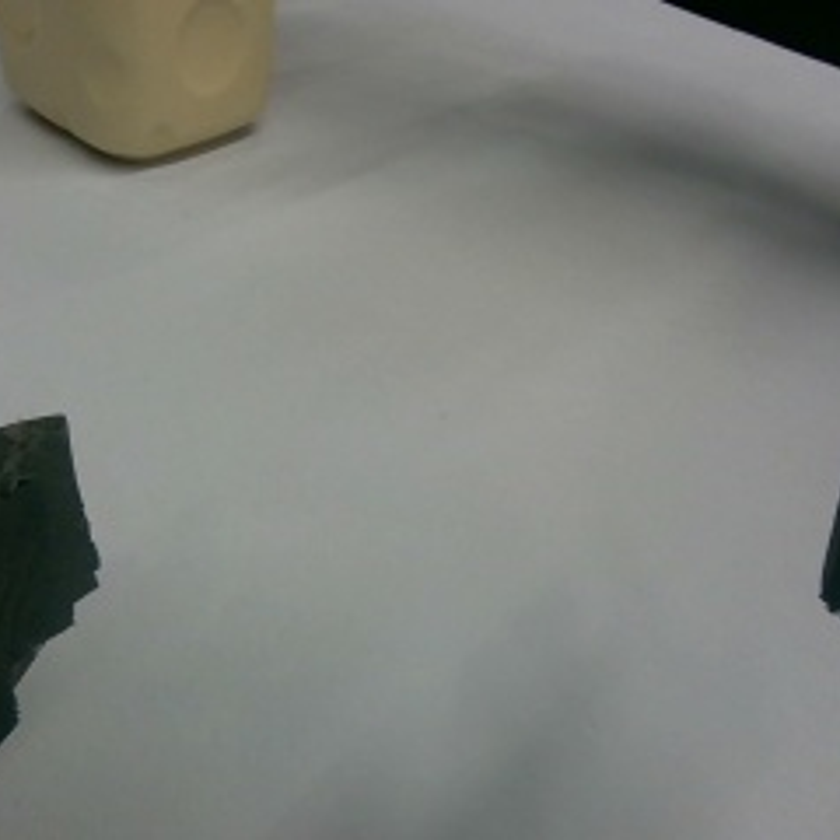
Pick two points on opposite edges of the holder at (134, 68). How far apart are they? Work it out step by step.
True span: about 9.8 cm
Edges: (5, 80), (267, 80)
Span in pixels = 267 - 5 = 262 px
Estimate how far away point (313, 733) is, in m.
0.15
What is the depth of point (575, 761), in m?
0.15
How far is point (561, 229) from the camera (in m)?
0.30
